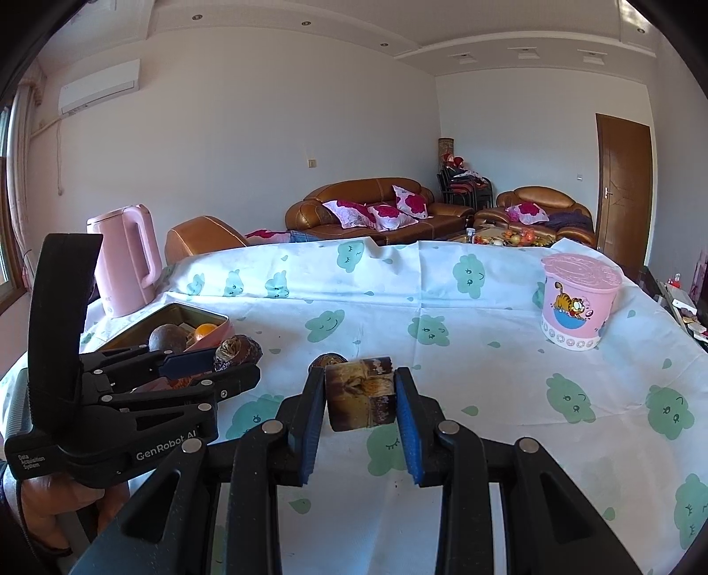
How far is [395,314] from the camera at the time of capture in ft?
1.095

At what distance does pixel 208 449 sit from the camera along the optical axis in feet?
0.214

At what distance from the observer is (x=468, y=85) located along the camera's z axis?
116.83 inches

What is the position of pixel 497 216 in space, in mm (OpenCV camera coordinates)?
(1643, -1034, 2765)

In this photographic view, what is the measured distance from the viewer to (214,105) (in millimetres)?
1694

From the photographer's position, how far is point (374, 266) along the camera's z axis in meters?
0.377

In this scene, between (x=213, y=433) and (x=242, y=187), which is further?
(x=242, y=187)

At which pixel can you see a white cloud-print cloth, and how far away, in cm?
[442, 309], 33.3 cm

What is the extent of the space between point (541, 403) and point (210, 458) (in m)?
0.234

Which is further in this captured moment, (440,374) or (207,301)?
(207,301)

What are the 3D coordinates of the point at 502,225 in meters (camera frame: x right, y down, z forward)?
(1.655, -0.898, 2.685)

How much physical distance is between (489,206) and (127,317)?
414.4cm

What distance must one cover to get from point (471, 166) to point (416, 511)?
449.9 cm

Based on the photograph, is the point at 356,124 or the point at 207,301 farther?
the point at 356,124

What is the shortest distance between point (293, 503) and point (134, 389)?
13.5 cm

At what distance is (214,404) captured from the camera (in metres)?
0.125

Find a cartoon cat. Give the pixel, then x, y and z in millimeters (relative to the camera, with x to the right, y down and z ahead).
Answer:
[578, 301], at (220, -3, 205)

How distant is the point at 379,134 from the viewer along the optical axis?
9.779 ft

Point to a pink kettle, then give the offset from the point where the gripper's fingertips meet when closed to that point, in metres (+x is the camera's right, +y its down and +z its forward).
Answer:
(126, 261), offset (-0.463, -0.123, 0.262)

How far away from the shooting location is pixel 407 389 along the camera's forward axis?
0.324ft
